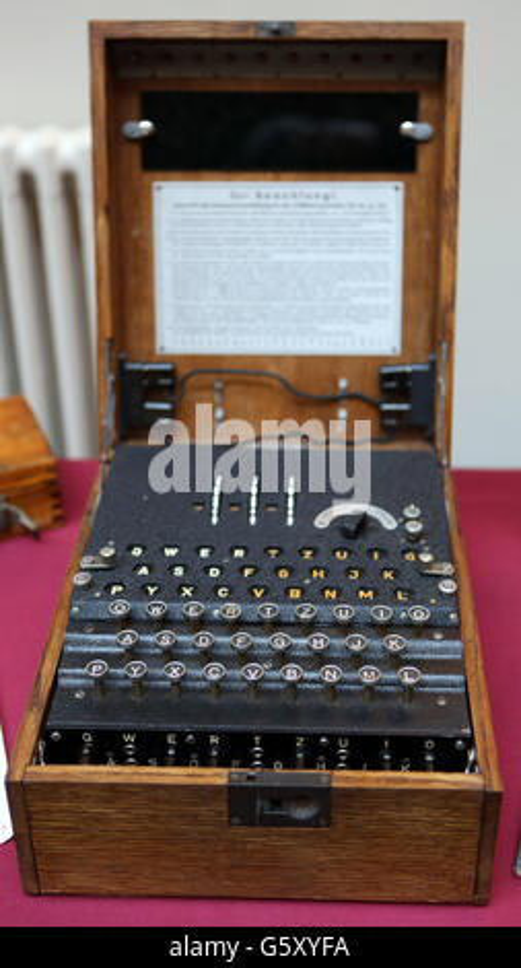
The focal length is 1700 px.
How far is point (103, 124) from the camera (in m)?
1.249
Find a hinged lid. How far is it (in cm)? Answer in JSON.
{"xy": [276, 223], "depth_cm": 129.0}
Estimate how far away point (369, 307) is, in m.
1.306
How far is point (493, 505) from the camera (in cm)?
142.9
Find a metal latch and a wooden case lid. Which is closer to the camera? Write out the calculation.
Metal latch: at (279, 798), depth ≈ 98.9 cm
Wooden case lid: at (272, 71), depth ≈ 126.6 cm
Compare the depths: 98.9 < 126.6
Closer to the camera: metal latch
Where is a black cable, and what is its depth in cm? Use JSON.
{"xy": [272, 375], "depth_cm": 132.1}
